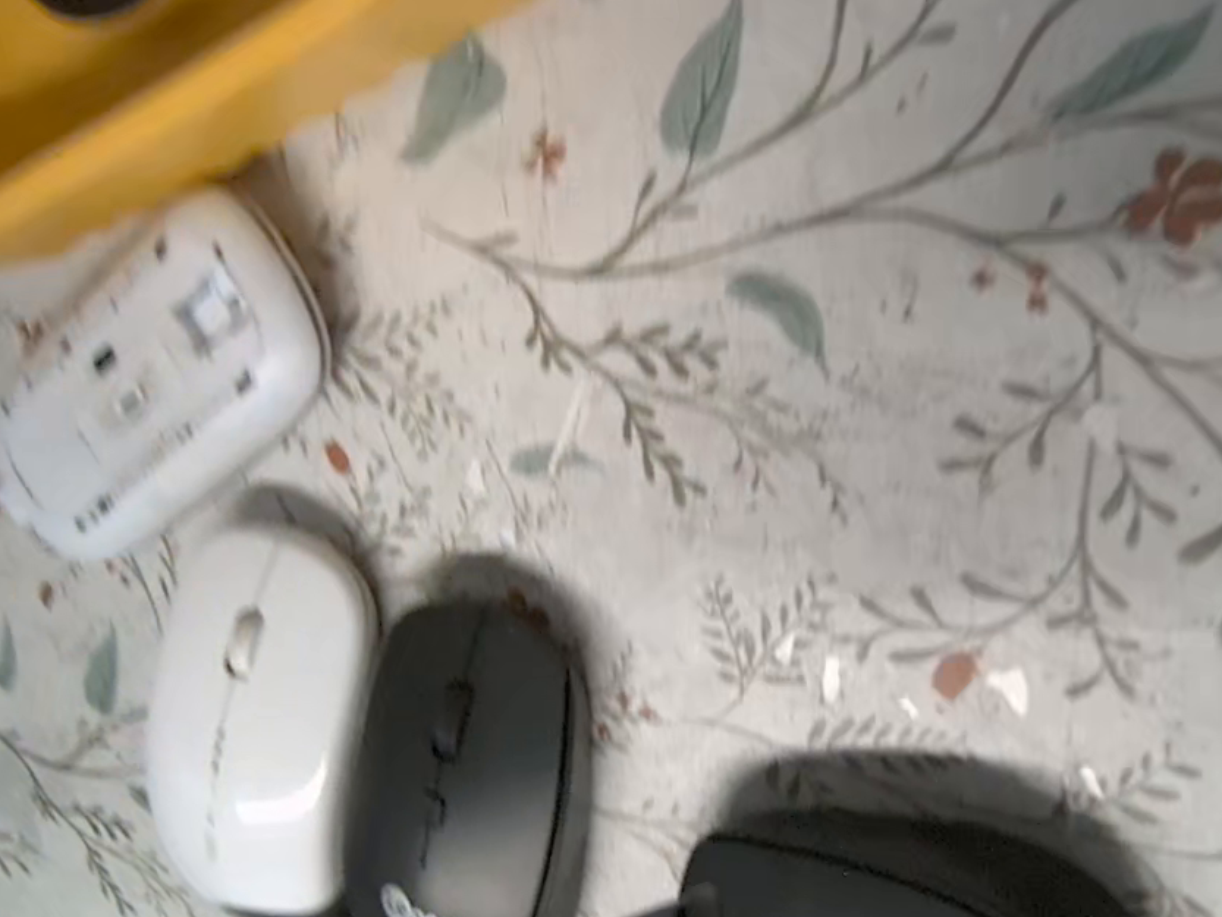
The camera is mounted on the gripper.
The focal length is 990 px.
Query: Moving the white mouse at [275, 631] away from the photo's centre by pushing: which side is the pusher on, right or left?
Result: right
Query: Once the photo is flipped left to right, which side of the frame holds the white mouse, left or right?
Result: right
